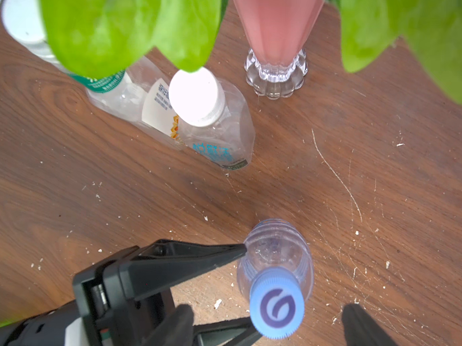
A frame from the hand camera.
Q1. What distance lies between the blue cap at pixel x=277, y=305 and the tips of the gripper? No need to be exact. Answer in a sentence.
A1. The gap between the jaw tips and the blue cap at pixel x=277, y=305 is about 3 cm.

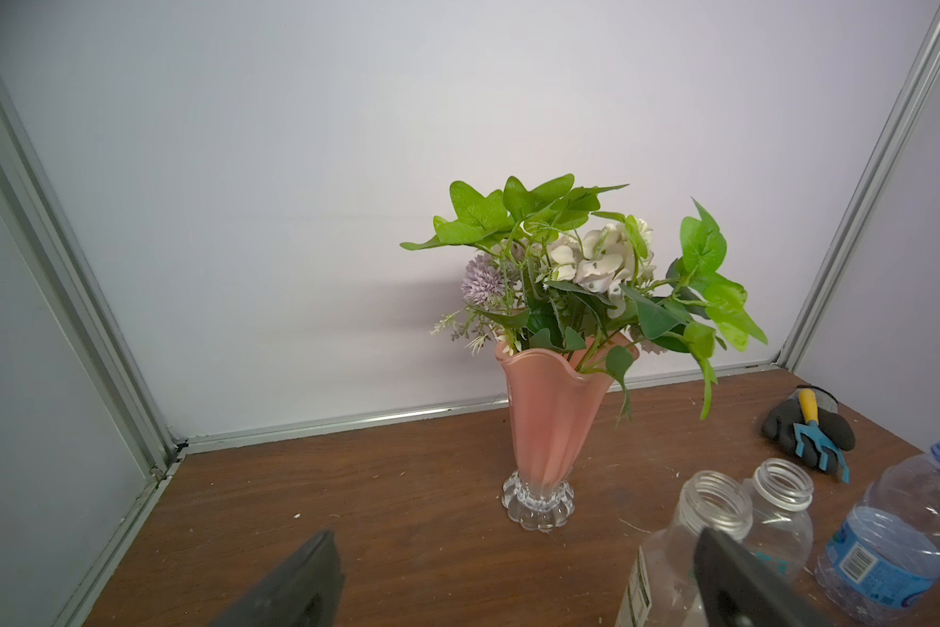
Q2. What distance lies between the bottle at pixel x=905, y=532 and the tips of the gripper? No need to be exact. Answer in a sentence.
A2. The gap between the jaw tips and the bottle at pixel x=905, y=532 is about 42 cm.

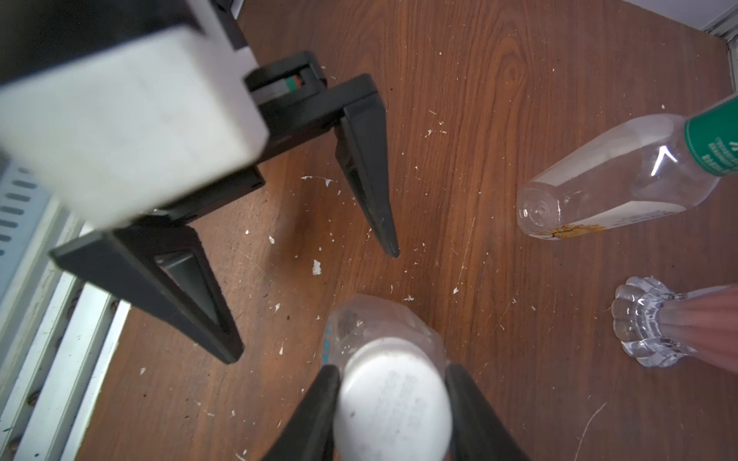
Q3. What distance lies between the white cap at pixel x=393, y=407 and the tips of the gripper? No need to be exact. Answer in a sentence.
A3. The gap between the jaw tips and the white cap at pixel x=393, y=407 is about 1 cm.

